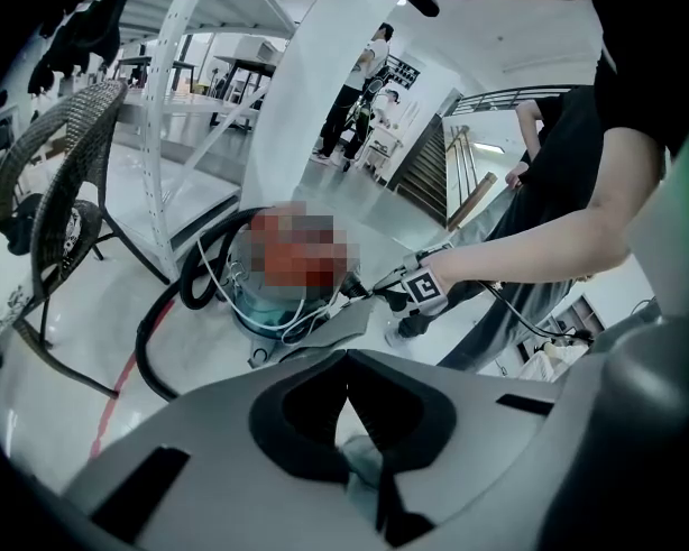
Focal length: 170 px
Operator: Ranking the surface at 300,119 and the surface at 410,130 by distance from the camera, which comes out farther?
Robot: the surface at 410,130
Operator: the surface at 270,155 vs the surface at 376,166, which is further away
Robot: the surface at 376,166
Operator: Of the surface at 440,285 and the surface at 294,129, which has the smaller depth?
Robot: the surface at 440,285
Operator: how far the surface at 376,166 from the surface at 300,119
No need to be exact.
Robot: 235cm
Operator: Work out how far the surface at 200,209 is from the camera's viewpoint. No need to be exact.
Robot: 58cm
